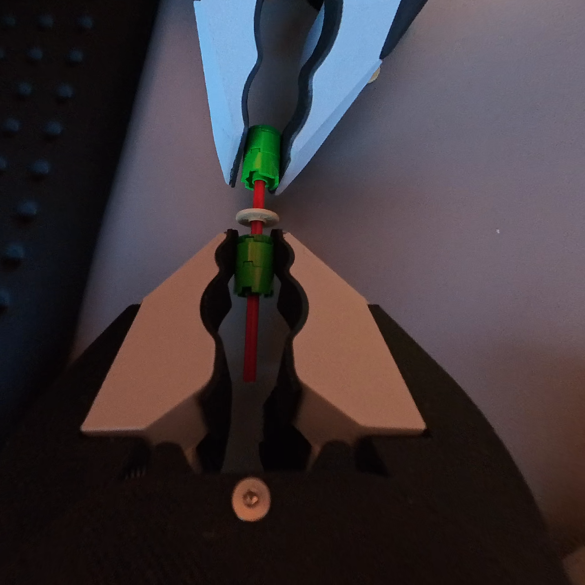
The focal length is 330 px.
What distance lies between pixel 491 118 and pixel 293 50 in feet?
0.355

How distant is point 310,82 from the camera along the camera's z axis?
11.9 cm

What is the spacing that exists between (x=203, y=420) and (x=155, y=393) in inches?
0.47

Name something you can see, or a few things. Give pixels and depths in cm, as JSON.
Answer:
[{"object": "tan washer", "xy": [256, 216], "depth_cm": 12.7}]

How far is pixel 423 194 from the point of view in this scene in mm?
163

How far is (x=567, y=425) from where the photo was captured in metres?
0.149

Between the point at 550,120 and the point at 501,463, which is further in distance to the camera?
the point at 550,120

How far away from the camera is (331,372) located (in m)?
0.078

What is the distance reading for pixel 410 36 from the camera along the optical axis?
0.576 feet

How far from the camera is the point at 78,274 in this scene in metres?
0.149

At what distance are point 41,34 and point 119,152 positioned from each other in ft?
0.250

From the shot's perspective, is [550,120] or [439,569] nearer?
[439,569]

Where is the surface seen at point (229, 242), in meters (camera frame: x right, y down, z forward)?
(-0.026, -0.020, 0.127)

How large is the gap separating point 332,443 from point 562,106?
20.0 centimetres

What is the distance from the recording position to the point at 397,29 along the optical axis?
0.374 ft

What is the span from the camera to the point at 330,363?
0.263 feet

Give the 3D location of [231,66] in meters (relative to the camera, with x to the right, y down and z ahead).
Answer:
(-0.023, -0.081, 0.111)
